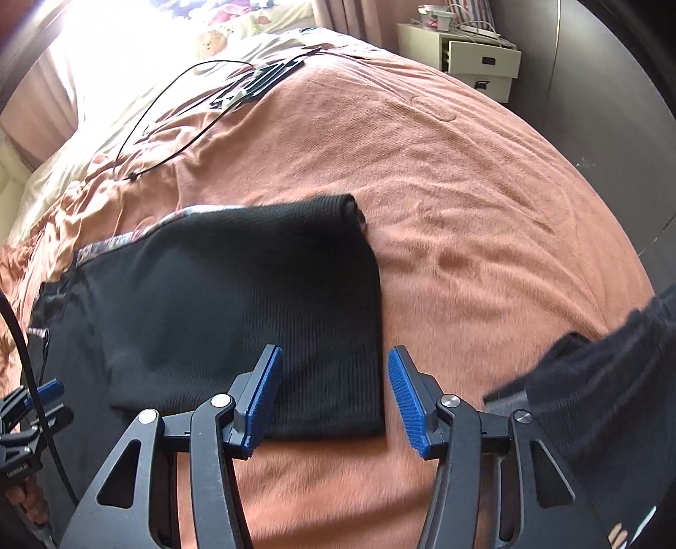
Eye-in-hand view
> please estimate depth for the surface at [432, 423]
~7.4 cm
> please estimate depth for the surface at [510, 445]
~6.3 cm
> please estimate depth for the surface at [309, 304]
~19.0 cm
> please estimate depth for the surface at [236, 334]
~18.7 cm
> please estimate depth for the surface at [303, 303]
~19.0 cm
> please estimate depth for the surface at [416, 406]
~8.1 cm
